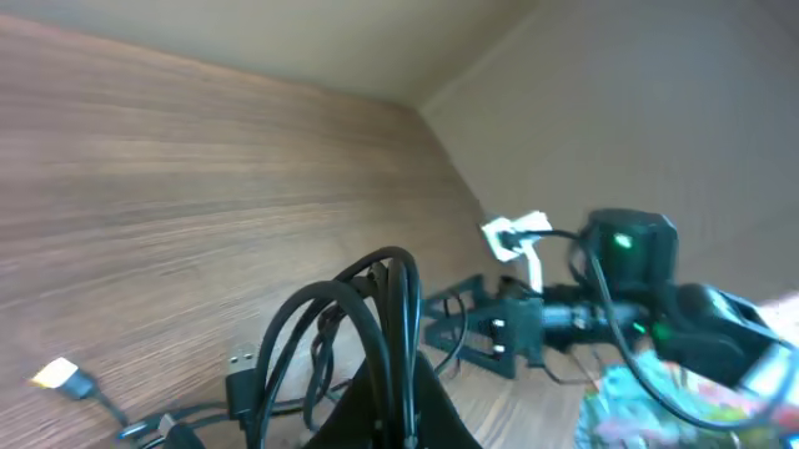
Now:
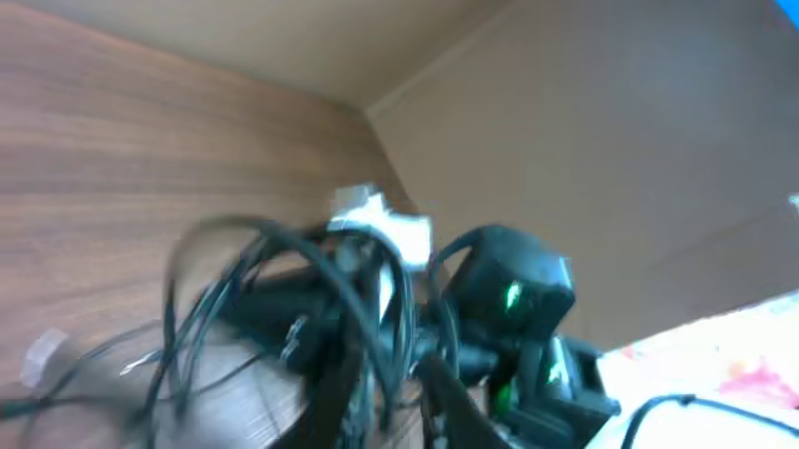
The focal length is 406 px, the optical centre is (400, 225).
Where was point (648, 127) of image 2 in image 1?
[726, 97]
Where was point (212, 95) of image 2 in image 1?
[298, 110]
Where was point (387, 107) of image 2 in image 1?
[443, 104]
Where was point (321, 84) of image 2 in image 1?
[384, 88]
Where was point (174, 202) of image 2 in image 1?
[287, 214]
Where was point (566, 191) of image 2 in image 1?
[638, 171]
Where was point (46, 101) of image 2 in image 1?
[178, 132]
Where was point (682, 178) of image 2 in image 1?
[770, 146]
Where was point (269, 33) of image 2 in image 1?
[341, 44]
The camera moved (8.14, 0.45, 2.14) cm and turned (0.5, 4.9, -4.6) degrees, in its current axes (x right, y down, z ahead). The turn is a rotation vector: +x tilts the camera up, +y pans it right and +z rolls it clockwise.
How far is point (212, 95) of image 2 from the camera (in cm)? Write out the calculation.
Match in image 1: (298, 110)
Lens distortion: small
With the camera's turn undone = (298, 110) rotated by (-0.5, -4.9, 4.6) degrees = (270, 102)
Parallax in x = 270 - 212 = 58 px
Pixels from centre = 270 - 400 = -130 px
Depth = (focal length * move right - pixels from centre * move ahead) / parallax = (406 * 8.14 - (-130) * 2.14) / 58 = (3304.84 - (-278.2)) / 58 = 3583.04 / 58 = 61.8 cm
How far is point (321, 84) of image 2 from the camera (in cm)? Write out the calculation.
Match in image 1: (384, 88)
Lens distortion: small
With the camera's turn undone = (384, 88) rotated by (-0.5, -4.9, 4.6) degrees = (360, 89)
Parallax in x = 360 - 321 = 39 px
Pixels from centre = 360 - 400 = -40 px
Depth = (focal length * move right - pixels from centre * move ahead) / parallax = (406 * 8.14 - (-40) * 2.14) / 39 = (3304.84 - (-85.6)) / 39 = 3390.44 / 39 = 86.9 cm
